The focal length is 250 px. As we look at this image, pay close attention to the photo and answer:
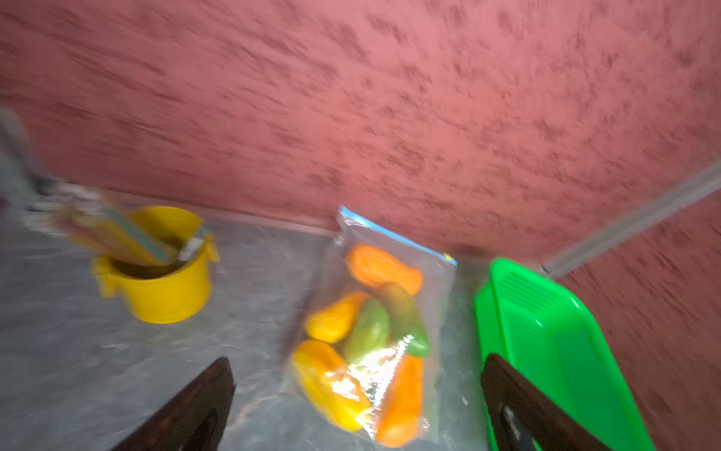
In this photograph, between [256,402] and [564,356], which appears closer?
[256,402]

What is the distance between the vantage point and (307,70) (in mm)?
314

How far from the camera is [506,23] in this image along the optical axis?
0.961 ft

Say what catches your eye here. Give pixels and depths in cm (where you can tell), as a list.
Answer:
- bag [390,312]: 38.7 cm
- cup [167,281]: 26.7 cm
- zipper [394,234]

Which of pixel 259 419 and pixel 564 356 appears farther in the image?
pixel 564 356

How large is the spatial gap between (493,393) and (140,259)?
33.2 centimetres

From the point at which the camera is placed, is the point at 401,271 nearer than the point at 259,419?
No

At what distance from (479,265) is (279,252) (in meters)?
0.50

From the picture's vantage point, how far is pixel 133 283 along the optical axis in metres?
0.26

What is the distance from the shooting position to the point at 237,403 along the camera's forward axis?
31.3cm

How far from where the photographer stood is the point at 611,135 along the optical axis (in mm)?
435

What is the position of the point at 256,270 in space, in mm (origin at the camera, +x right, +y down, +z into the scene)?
(-169, 73, 421)

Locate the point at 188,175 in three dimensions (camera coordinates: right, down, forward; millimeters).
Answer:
(-280, -75, 418)

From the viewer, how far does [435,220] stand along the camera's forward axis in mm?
565

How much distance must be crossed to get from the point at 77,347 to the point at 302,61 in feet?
1.33

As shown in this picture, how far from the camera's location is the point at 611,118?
1.339 feet

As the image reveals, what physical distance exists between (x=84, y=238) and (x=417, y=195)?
0.46m

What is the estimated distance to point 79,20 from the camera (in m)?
0.26
